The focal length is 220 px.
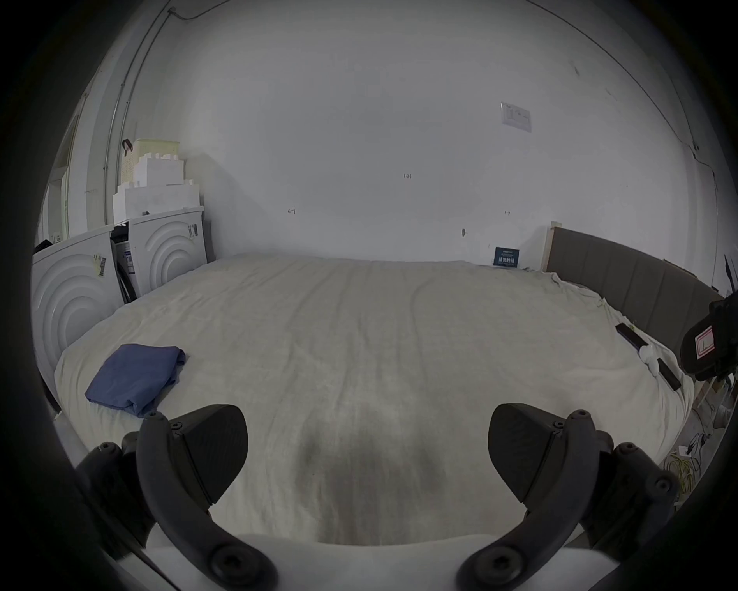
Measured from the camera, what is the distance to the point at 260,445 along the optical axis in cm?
22.0

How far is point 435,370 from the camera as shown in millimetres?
373

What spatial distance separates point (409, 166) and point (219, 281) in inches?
41.67

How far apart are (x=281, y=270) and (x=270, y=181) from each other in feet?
2.037

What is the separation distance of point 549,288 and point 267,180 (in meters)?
1.575

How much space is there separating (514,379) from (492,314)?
0.876 ft

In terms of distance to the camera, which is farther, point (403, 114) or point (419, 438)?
point (403, 114)

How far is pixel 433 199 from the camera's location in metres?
1.087

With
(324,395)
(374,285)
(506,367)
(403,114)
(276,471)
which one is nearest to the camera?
(276,471)

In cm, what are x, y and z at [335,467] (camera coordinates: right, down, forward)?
(-4.0, 20.4, 20.9)

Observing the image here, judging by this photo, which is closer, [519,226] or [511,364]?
[511,364]

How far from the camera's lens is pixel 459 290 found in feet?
2.405

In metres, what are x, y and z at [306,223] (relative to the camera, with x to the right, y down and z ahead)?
(-0.355, -0.406, 1.179)

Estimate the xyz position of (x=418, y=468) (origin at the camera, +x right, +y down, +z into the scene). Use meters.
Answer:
(0.061, 0.209, 0.211)

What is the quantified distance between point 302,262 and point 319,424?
878 millimetres

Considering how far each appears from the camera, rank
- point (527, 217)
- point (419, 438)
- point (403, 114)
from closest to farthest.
point (419, 438), point (403, 114), point (527, 217)

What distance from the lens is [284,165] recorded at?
3.471 ft

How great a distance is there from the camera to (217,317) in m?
0.494

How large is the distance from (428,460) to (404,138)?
1290 mm

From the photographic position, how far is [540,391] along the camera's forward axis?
30.1 cm

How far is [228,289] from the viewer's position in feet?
2.206

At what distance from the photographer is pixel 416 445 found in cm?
24.2

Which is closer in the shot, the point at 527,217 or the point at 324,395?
the point at 324,395
